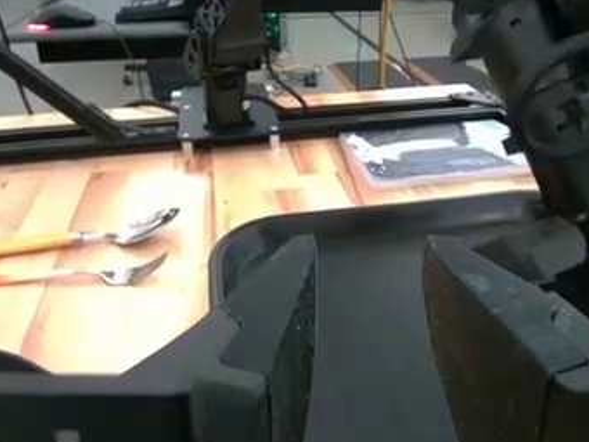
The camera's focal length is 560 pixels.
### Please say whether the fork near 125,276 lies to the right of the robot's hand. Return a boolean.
false

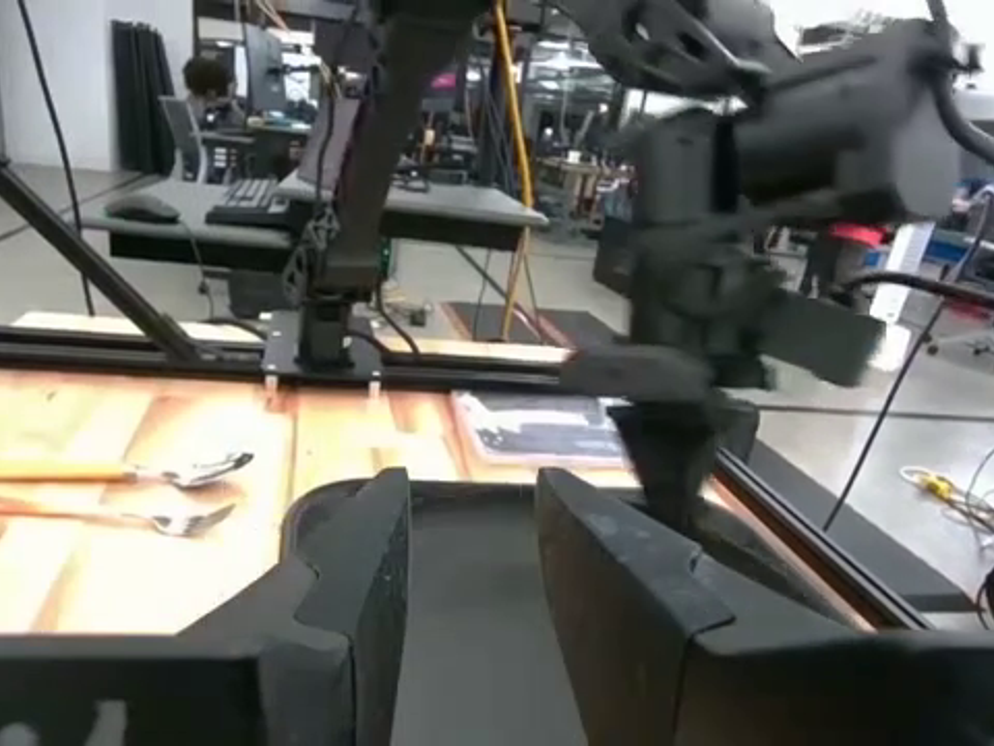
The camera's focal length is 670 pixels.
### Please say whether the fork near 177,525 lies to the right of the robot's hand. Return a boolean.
false

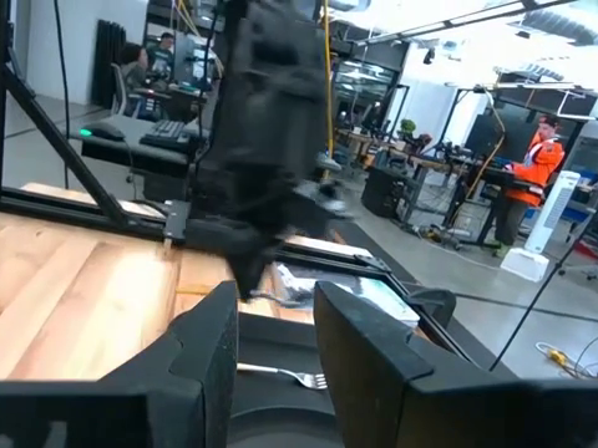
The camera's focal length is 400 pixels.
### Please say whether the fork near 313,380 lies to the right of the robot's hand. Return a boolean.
true

